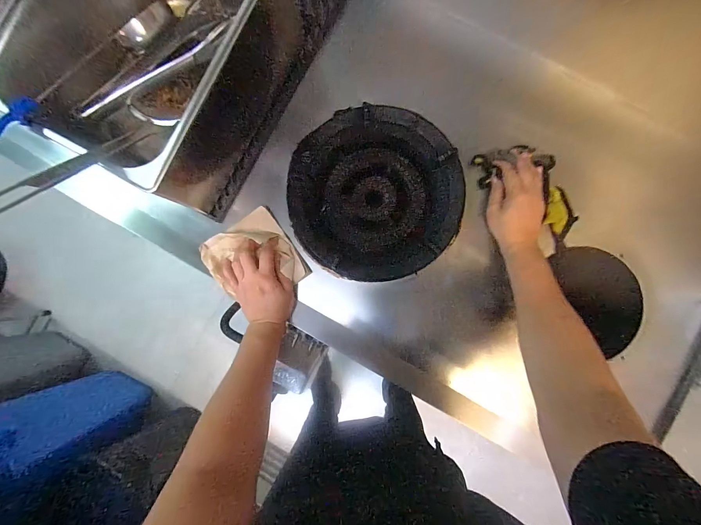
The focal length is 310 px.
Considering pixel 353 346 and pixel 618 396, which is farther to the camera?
pixel 353 346

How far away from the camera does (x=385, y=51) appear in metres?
0.686

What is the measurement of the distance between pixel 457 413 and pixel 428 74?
0.678m

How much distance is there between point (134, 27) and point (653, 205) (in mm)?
1273

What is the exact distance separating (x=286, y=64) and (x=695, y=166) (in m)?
0.965

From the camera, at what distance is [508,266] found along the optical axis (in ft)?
1.451

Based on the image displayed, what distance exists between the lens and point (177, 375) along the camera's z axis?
4.677 feet

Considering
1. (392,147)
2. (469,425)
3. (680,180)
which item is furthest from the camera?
(680,180)

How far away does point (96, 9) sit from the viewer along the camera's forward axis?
1.444ft

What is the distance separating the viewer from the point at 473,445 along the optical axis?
0.448 m

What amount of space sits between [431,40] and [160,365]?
1.606 metres

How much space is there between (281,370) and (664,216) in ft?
3.582

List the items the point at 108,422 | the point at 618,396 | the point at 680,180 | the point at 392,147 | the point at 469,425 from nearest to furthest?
the point at 618,396 → the point at 469,425 → the point at 392,147 → the point at 680,180 → the point at 108,422

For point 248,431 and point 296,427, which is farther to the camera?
point 296,427

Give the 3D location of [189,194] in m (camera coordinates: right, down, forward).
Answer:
(-0.234, -0.099, 0.451)

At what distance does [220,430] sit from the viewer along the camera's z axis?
0.325m

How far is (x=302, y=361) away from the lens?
531 mm

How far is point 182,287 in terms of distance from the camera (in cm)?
150.9

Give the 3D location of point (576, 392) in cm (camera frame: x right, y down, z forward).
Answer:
(23.8, 13.7, 32.5)

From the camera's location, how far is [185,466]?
0.917 ft

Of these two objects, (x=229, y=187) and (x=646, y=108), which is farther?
(x=646, y=108)

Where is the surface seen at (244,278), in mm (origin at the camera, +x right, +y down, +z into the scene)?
(-160, 24, 467)

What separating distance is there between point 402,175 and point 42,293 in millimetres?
1776
